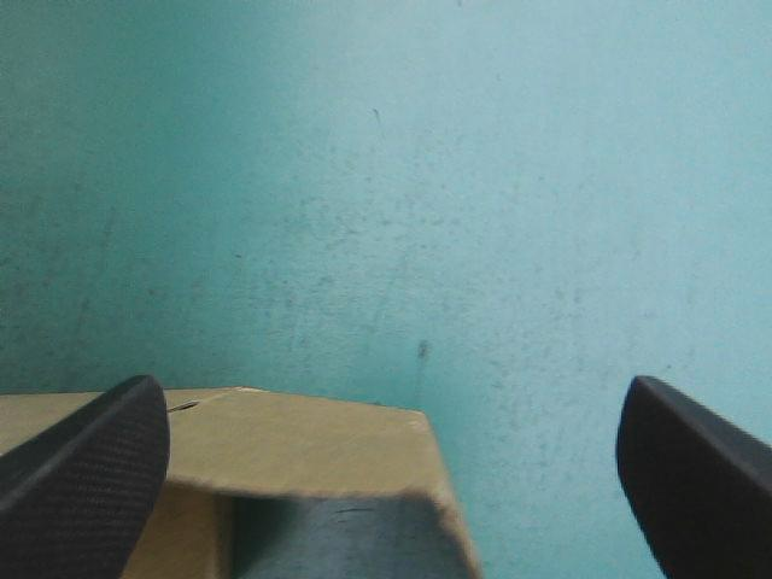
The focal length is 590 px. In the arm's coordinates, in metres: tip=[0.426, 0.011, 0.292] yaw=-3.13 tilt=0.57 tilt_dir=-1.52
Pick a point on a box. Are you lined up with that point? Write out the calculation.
Box: at (357, 521)
Where the gripper would land: (395, 399)
Gap right in the image ≈ -0.019 m
Gap up in the image ≈ -0.062 m
Image right, in the arm's axes = (cos(yaw), sin(yaw)) = (cos(-3.13), sin(-3.13)) = (-1.000, -0.012)
Image up, in the arm's axes = (-sin(yaw), cos(yaw)) = (0.012, -1.000)
Move = gap right × image right + gap up × image up = -0.019 × (-1.000, -0.012) + (-0.062) × (0.012, -1.000) = (0.018, 0.062) m
New position = tip + move = (0.426, 0.011) + (0.018, 0.062) = (0.444, 0.073) m
Length of the move = √(0.018² + 0.062²) = 0.065 m
Lined up (within 0.02 m)? 0.065 ≥ 0.02, so no
